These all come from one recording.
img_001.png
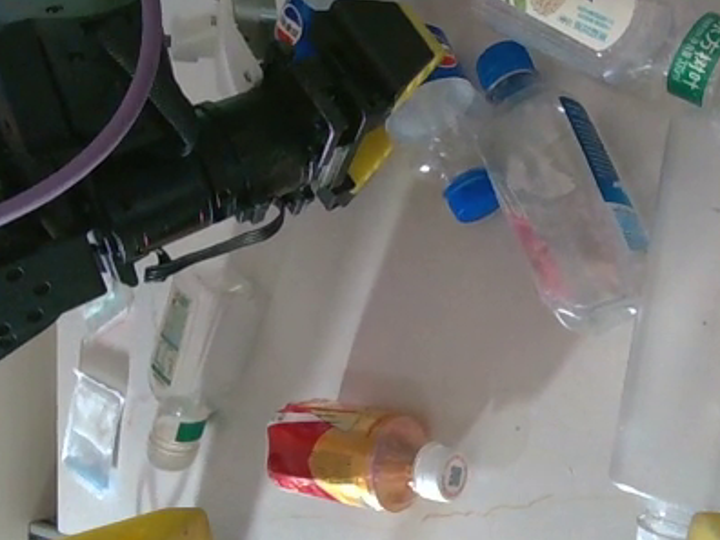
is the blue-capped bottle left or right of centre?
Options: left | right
right
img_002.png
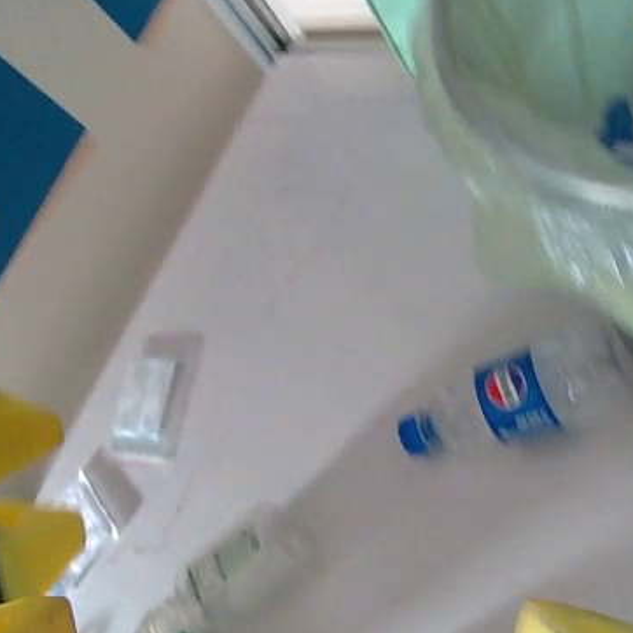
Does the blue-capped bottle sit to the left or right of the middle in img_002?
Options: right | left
right
